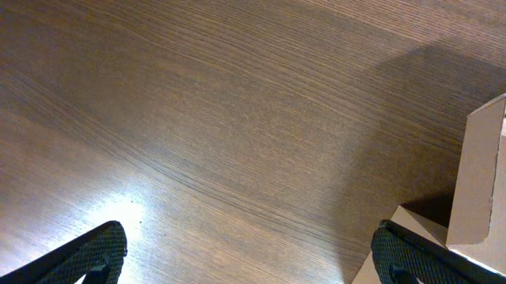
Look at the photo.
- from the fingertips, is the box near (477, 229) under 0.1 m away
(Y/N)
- N
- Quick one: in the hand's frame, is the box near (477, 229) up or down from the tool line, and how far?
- 0.068 m down
